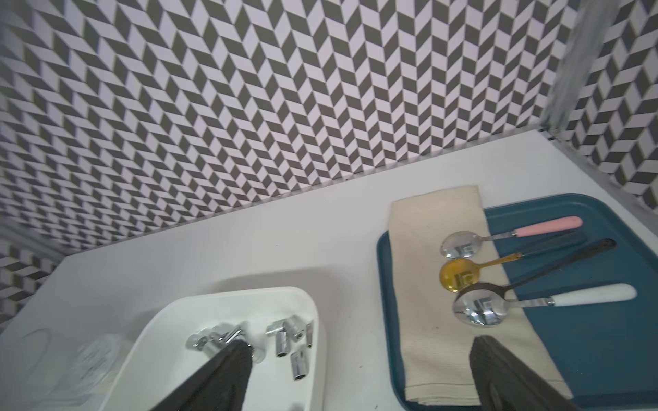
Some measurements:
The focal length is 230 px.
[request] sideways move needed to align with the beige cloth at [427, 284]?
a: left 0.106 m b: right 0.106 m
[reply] b
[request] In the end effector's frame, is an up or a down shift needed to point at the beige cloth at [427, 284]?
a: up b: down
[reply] b
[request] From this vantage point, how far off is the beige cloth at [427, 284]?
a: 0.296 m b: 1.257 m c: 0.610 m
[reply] a
